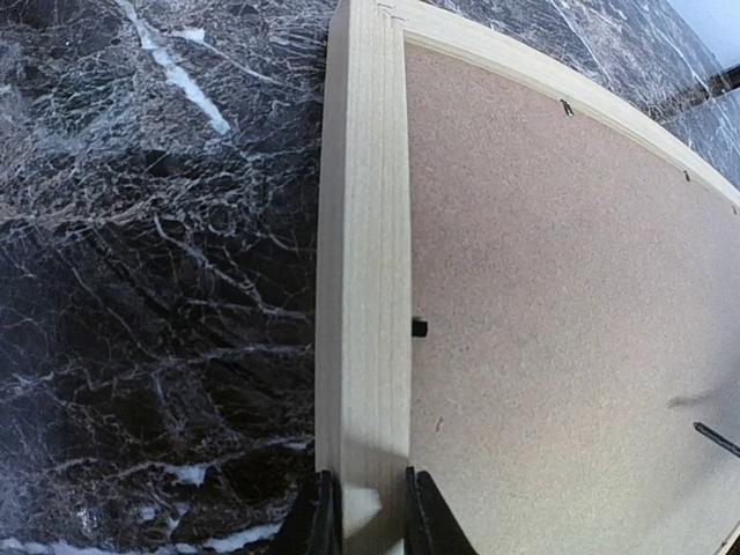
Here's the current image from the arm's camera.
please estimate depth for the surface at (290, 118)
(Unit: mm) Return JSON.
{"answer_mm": 119}
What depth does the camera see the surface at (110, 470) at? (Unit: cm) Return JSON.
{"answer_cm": 8.7}
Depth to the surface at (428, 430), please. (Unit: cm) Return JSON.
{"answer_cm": 10.7}
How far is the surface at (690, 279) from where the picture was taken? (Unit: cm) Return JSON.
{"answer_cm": 17.7}
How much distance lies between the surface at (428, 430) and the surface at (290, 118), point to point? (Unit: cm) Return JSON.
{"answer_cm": 10.4}
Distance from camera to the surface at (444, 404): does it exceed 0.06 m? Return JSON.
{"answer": true}
